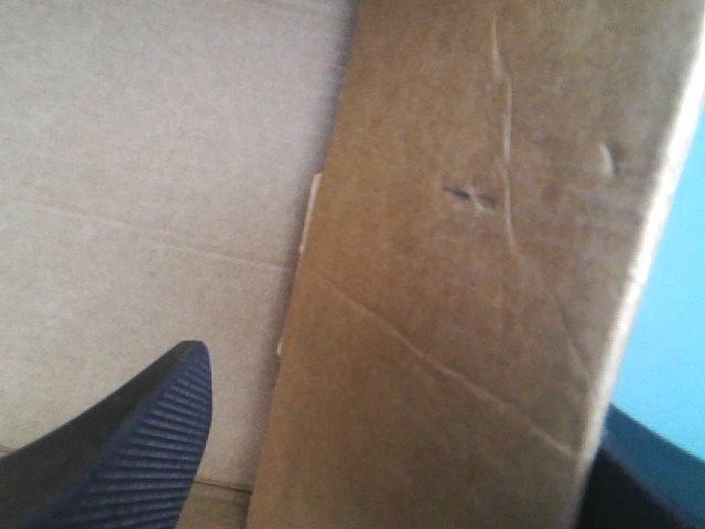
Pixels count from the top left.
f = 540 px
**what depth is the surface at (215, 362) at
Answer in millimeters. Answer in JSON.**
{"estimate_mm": 197}

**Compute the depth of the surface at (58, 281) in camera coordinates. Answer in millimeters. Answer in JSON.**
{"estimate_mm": 190}

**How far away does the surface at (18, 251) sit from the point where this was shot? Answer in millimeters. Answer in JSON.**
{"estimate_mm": 189}

